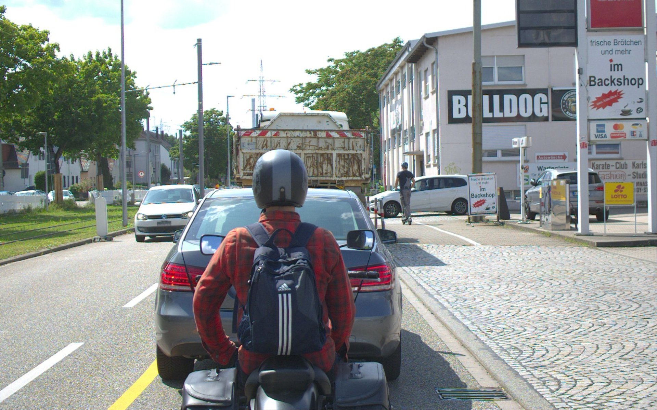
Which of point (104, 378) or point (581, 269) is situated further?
point (581, 269)

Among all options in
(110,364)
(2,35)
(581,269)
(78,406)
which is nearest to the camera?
(78,406)

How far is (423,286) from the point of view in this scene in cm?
1677

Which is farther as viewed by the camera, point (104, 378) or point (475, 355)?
point (475, 355)

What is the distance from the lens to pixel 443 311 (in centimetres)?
1369

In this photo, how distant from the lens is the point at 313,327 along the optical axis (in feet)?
15.2

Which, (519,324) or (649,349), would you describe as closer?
(649,349)

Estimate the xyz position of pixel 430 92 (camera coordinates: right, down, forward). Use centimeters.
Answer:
(525, -547, 5925)

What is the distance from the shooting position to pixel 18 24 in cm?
5763

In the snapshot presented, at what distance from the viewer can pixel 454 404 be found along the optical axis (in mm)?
8172

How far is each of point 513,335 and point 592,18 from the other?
615 inches

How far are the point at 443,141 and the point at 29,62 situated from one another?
853 inches

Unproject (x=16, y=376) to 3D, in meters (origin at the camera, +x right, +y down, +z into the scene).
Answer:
(-2.41, 1.36, 9.13)

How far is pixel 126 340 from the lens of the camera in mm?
11297

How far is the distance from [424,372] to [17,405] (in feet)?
10.7

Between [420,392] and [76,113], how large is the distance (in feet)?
219

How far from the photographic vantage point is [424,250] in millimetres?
24374

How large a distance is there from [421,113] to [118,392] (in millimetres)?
55917

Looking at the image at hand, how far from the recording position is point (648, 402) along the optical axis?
309 inches

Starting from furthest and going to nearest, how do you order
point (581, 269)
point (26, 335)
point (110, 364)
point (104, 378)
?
point (581, 269), point (26, 335), point (110, 364), point (104, 378)

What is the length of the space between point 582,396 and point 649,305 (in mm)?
5356

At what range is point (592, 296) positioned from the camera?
14402 mm

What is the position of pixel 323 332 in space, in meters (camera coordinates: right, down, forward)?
(-0.01, 0.51, 4.57)
